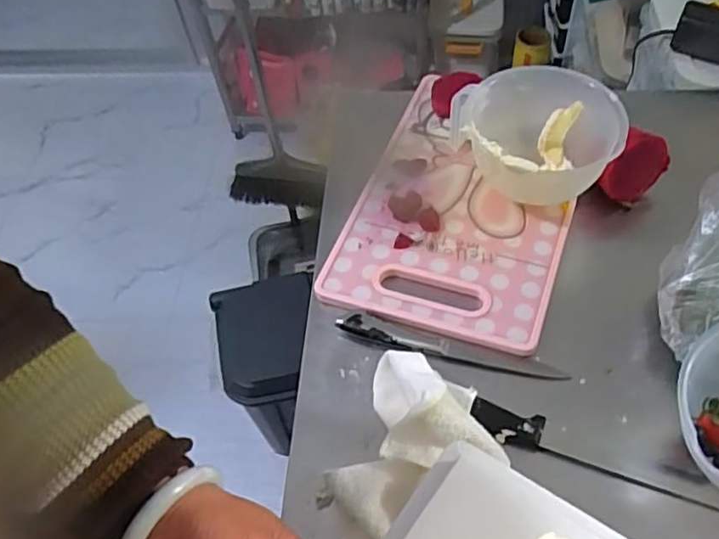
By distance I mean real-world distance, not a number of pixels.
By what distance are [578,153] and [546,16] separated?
122.3 cm

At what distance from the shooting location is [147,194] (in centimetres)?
179.9

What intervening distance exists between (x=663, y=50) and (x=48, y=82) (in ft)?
6.09

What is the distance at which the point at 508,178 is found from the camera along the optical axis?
24.21 inches

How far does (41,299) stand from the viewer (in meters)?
0.44

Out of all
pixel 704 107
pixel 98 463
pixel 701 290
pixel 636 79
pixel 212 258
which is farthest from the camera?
pixel 212 258

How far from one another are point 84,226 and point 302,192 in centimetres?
70.3

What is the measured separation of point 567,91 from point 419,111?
19.0cm

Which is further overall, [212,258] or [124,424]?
[212,258]

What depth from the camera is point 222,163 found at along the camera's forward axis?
1.76 metres

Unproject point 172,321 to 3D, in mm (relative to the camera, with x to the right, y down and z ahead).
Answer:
(-444, 127, 1596)

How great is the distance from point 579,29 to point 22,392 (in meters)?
1.44

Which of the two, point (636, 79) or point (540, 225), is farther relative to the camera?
point (636, 79)

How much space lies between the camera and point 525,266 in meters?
0.62

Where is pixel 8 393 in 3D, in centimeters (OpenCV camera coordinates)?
(-19.7, 7.1, 38.4)

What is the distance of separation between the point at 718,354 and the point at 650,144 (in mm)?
239

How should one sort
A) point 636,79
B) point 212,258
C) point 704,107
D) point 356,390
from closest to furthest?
point 356,390
point 704,107
point 636,79
point 212,258

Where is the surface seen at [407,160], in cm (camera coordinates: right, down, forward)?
(5.6, -12.2, 72.6)

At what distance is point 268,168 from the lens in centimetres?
138.0

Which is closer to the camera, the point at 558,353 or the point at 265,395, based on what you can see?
the point at 558,353

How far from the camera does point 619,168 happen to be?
64.5 centimetres

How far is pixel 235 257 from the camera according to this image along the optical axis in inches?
62.64

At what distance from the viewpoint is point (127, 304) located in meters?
1.61
